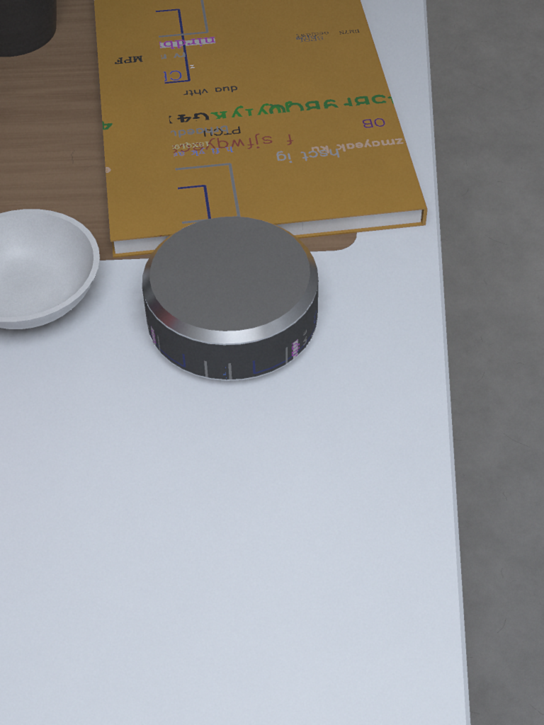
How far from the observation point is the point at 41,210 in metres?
0.620

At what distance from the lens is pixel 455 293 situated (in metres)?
1.516

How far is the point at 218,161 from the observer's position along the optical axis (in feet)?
2.168

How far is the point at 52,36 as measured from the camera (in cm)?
75.8

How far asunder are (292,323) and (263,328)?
1.5cm

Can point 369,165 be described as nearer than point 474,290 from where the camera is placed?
Yes

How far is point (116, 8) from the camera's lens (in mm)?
757

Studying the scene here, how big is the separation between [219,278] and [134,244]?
0.077m

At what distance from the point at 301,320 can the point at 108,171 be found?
0.162m

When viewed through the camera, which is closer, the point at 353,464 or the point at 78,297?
the point at 353,464

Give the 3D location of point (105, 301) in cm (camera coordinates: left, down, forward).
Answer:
(8.5, -3.1, 61.2)

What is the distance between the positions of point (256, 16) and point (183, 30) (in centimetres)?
4.7

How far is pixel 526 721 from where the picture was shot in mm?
1151

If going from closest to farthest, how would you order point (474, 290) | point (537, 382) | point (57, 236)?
point (57, 236), point (537, 382), point (474, 290)

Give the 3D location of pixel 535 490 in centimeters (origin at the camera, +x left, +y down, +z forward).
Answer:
(-29.0, 14.1, 132.2)

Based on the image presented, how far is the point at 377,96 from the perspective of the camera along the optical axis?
2.282ft

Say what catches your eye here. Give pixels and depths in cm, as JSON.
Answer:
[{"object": "can", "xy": [231, 298], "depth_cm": 56.4}]

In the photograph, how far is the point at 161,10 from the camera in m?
0.755
